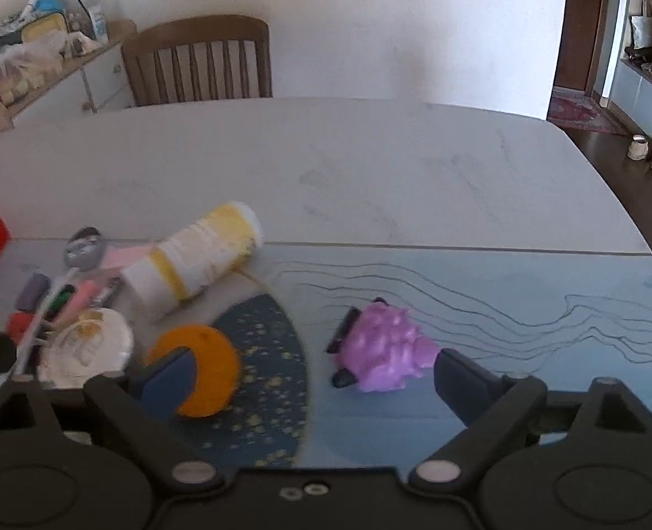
Question: Tell me how far into the scene the purple toy at pixel 385,350 sits, measured from the camera.
Answer: about 21.1 cm

Question: How far is the point at 209,17 beyond the point at 546,184 as seen from the camera?
Answer: about 56.9 cm

Question: Depth reading at the point at 371,78?
Answer: about 112.5 cm

Question: From the camera, how far is the point at 370,59?
Answer: about 108.2 cm

Question: From where this photo was taken, how far away is the point at 256,35?
Answer: about 95.4 cm

Question: Please tell me whether the point at 323,94 or the point at 28,33 is farther from the camera.
Answer: the point at 323,94

